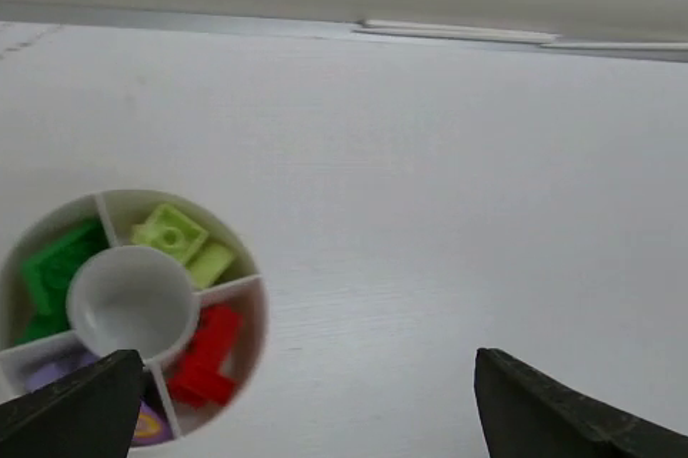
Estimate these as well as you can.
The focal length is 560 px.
If I flick the green lego @ (169,231) sideways toward whichever left-or-right border of the image is closest, does it go right or left?
Left.
In a left-to-right mirrored copy of this picture, which half holds the green lego @ (169,231): left or right?
Right.
